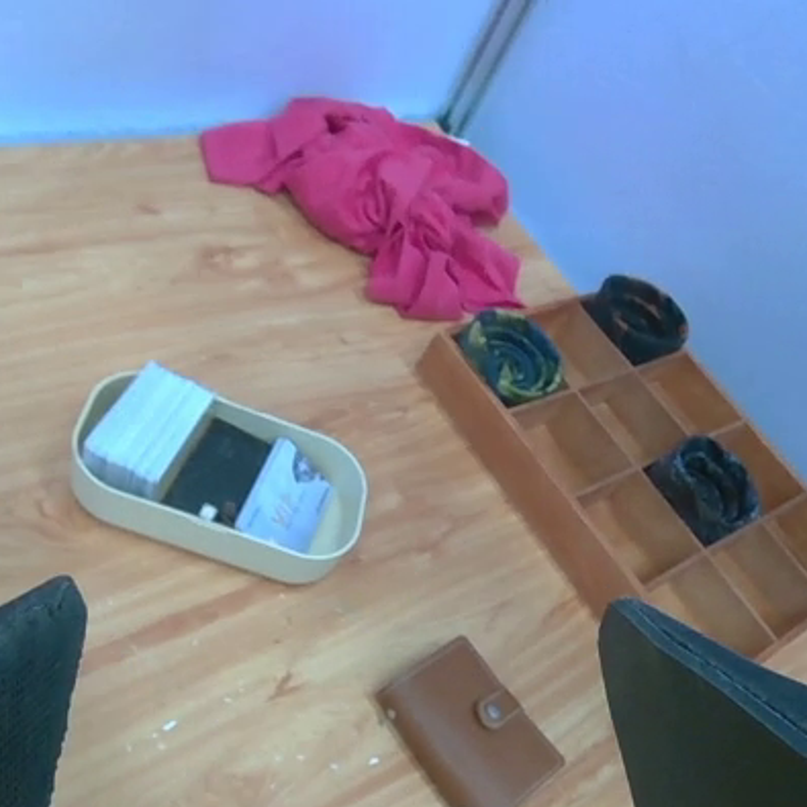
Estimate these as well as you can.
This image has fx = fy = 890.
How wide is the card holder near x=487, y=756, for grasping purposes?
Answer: Approximately 0.10 metres.
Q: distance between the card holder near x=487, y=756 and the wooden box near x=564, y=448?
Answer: Approximately 0.29 metres.
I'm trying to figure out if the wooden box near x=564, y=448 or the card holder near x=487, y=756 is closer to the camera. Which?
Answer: The card holder.
